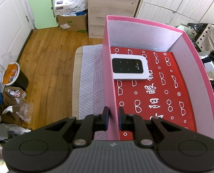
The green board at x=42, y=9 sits 93.8 cm from the camera.
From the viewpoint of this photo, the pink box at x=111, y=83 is 15.0 cm away.
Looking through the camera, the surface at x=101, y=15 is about 90.8 cm away.
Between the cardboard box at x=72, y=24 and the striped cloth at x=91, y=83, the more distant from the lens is the cardboard box.
